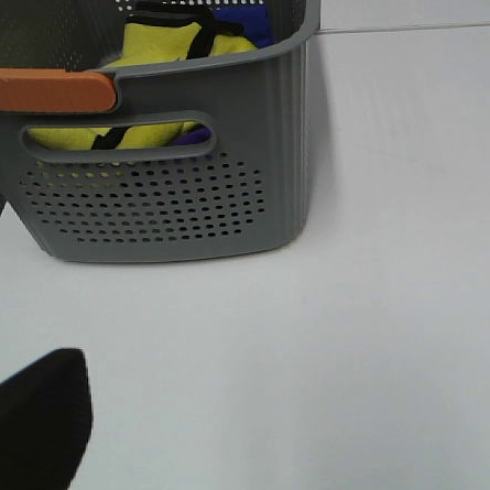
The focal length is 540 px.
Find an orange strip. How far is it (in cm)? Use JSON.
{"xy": [31, 88], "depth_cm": 29.2}
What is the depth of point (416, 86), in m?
0.570
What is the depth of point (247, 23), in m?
0.556
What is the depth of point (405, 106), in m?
0.551
